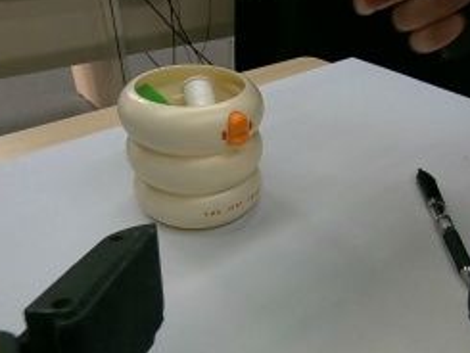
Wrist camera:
is the cream ringed pen holder thinner than 40 mm across
Yes or no?
Answer:
no
For the cream ringed pen holder and the black pen, whose distance to the camera is larger? Answer in a sentence.
Answer:
The more distant is the black pen.
